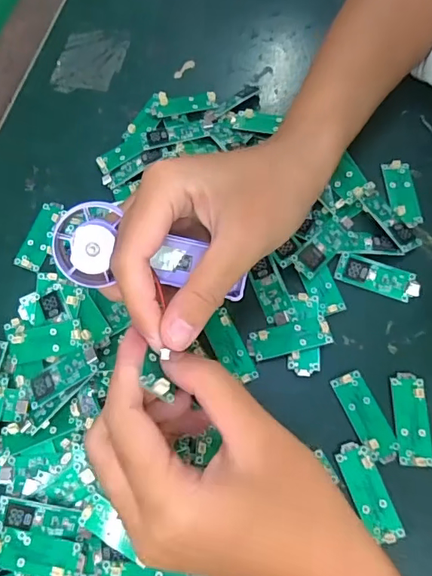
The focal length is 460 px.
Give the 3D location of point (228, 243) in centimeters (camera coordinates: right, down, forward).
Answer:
(0.4, -2.1, 20.2)

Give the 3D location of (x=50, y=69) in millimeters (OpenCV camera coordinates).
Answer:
(-137, -181, 358)

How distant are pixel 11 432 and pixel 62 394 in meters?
0.036

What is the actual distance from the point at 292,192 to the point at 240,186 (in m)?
0.025

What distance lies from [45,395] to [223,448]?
5.29 inches

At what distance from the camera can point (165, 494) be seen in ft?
0.546

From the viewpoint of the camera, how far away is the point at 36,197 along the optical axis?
0.323m

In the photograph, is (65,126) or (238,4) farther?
(238,4)

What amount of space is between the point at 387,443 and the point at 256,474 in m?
0.135

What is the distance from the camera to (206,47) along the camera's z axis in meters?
0.370

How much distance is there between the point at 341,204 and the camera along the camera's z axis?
0.322m

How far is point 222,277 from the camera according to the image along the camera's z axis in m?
0.203

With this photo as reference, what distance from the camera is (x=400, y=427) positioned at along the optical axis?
0.947 ft

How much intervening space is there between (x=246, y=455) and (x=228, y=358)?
11.4cm

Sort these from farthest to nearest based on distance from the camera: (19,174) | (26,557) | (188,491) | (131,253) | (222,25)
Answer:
(222,25) > (19,174) > (26,557) > (131,253) > (188,491)

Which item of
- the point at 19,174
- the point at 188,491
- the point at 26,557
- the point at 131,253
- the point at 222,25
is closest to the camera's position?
the point at 188,491

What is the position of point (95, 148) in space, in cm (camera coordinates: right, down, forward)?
(-9.3, -10.7, 33.8)

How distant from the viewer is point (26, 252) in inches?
12.16

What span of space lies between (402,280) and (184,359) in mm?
174

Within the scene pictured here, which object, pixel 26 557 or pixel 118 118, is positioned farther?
pixel 118 118

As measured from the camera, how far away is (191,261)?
0.754ft

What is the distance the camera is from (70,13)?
1.224 feet
